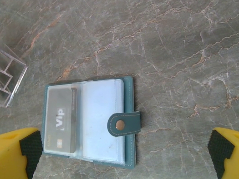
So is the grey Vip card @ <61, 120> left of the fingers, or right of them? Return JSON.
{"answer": "left"}
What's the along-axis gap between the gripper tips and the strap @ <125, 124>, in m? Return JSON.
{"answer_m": 0.064}
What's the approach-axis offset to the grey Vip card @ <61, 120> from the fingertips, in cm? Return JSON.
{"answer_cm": 12.4}
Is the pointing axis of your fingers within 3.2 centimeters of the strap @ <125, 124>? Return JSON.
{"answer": false}
